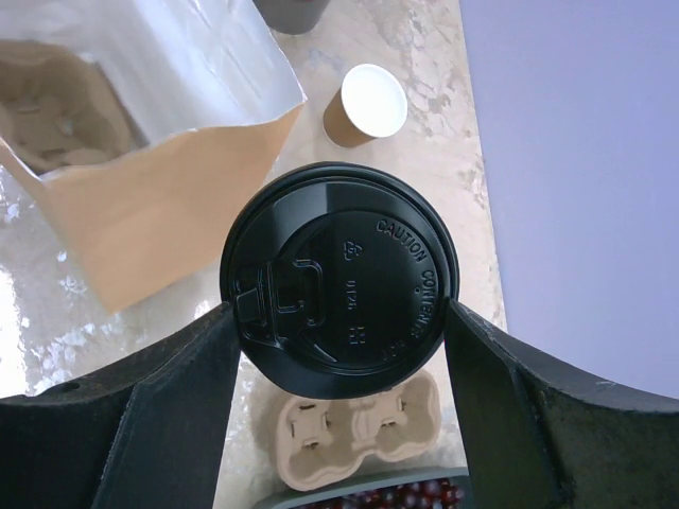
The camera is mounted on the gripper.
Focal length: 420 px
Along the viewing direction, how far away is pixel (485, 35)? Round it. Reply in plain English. It's about 65 centimeters away.
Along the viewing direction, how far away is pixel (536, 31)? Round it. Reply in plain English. It's about 58 centimeters away.
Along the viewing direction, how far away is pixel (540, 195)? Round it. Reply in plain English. It's about 60 centimeters away.
